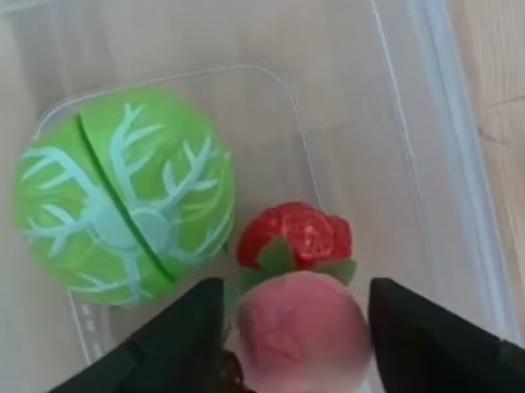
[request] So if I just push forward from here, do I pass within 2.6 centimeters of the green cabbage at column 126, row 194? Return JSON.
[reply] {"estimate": false}
